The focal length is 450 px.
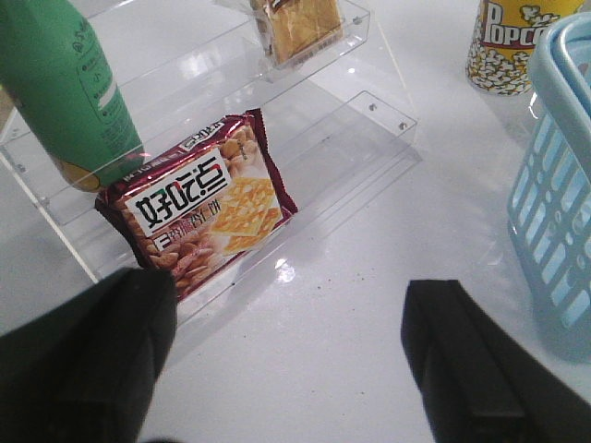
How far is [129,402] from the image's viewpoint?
7.9cm

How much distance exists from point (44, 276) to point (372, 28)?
0.53 meters

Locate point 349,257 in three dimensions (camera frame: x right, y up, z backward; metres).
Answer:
(0.050, -0.054, -0.427)

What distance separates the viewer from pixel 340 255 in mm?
430

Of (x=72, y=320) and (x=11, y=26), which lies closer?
(x=72, y=320)

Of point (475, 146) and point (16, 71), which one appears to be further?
point (475, 146)

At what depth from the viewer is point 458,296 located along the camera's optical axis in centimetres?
10.0

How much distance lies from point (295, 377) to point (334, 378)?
32mm

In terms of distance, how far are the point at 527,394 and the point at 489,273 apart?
0.37 m

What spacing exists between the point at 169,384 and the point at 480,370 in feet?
1.11

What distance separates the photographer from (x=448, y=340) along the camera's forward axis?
0.09 meters

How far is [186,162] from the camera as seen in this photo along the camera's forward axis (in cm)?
33.9

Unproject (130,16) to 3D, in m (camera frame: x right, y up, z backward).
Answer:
(-0.258, 0.288, -0.711)

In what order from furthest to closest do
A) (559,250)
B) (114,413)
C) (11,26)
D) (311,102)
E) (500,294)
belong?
(311,102) > (500,294) > (559,250) > (11,26) > (114,413)

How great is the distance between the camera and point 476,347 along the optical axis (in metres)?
0.08

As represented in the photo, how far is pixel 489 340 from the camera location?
8.6 cm

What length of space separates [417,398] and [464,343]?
0.30 metres

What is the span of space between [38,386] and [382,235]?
1.284 ft

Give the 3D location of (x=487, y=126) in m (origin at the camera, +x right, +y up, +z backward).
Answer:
(0.220, 0.085, -0.525)

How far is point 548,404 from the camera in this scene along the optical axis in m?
0.07

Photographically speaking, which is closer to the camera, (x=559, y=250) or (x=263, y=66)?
(x=559, y=250)

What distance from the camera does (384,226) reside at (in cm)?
44.8

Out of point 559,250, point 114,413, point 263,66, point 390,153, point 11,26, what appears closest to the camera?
point 114,413
